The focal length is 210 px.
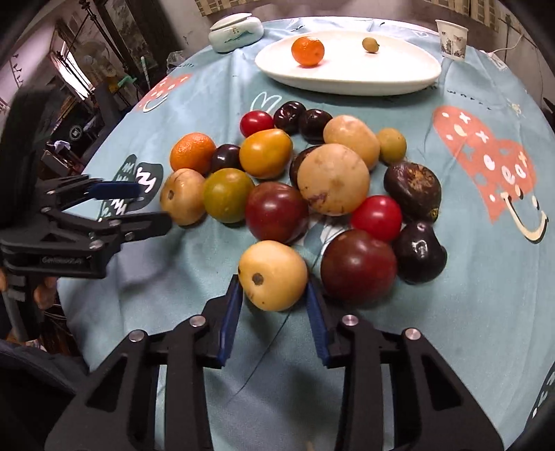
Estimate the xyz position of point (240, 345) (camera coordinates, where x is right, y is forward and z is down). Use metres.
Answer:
(-0.021, 0.116, 0.074)

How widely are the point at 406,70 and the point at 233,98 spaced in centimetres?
23.9

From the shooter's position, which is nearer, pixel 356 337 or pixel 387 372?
pixel 356 337

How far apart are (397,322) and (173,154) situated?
21.0cm

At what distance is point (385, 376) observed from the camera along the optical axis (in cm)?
8.8

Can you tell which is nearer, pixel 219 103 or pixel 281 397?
pixel 281 397

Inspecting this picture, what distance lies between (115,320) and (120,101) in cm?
331.8

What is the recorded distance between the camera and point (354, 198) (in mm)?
106

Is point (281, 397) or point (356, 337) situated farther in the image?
point (281, 397)

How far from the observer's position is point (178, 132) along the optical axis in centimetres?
23.9

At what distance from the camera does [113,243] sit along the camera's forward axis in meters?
0.09

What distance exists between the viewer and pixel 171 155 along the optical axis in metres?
0.17

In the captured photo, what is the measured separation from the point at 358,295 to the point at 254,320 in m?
0.07

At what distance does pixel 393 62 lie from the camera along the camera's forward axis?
206mm

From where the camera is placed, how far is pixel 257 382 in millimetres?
104

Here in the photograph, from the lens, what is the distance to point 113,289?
0.16 metres

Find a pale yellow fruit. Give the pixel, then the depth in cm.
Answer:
(272, 275), 10.0 cm

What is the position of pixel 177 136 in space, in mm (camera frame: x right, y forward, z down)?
(-126, 236, -116)
